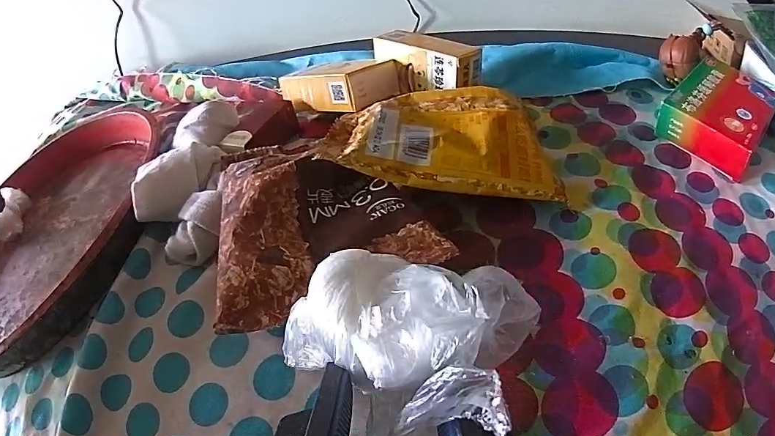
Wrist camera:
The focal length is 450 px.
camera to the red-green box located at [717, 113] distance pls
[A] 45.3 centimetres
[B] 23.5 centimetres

B

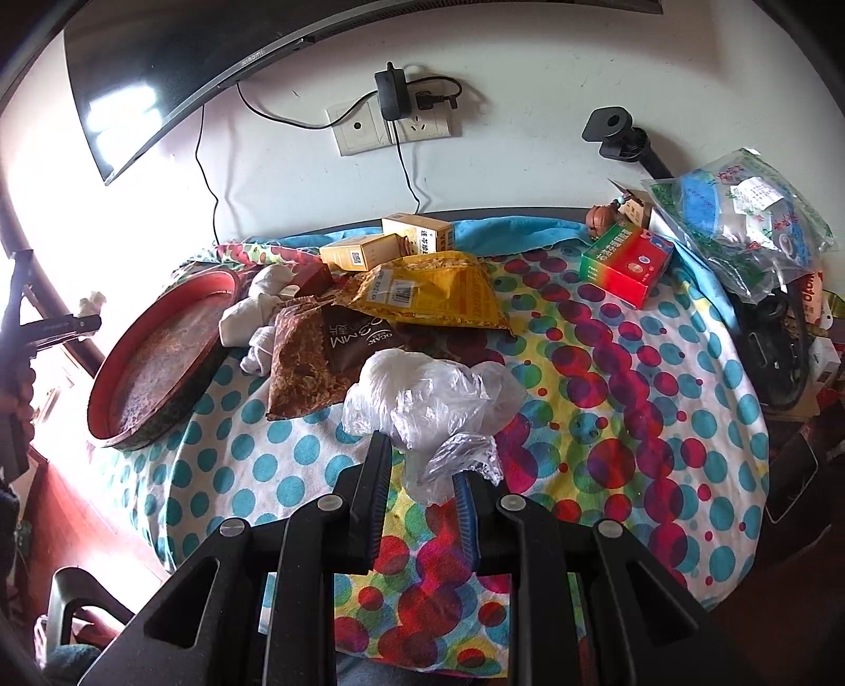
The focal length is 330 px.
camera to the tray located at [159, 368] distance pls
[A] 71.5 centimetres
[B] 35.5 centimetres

B

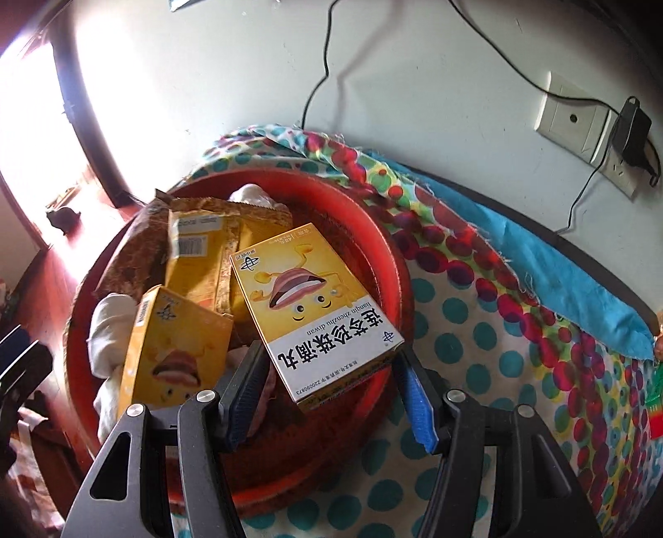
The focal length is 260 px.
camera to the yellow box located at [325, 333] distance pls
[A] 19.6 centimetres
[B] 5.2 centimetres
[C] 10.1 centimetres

C

